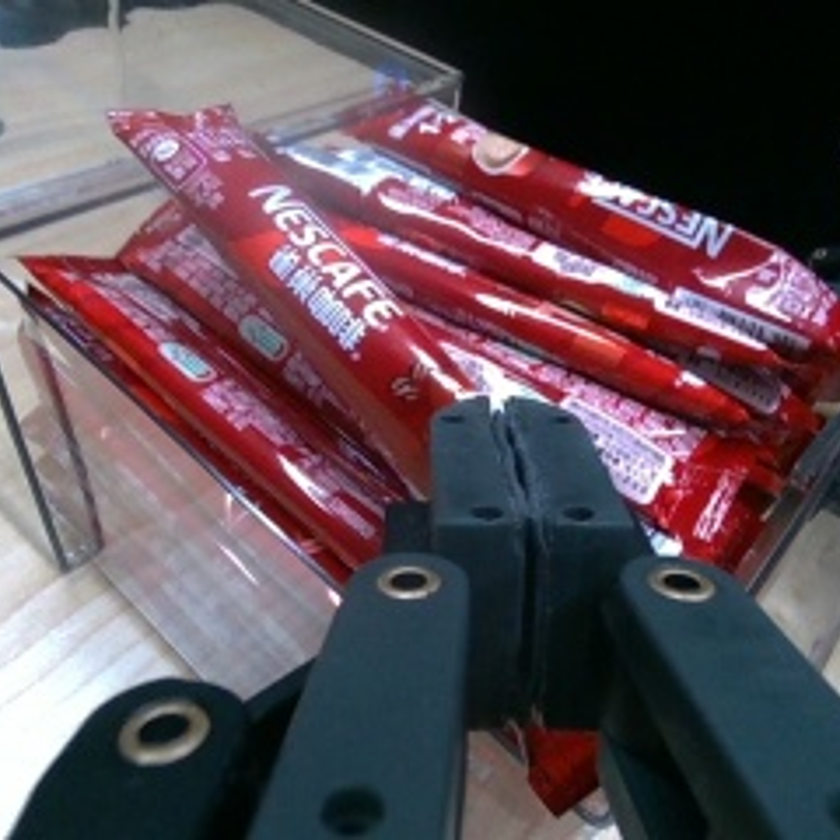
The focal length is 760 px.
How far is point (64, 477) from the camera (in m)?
0.19
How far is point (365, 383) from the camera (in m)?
0.11
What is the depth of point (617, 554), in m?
0.08
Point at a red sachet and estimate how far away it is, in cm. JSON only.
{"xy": [376, 355], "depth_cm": 11.4}
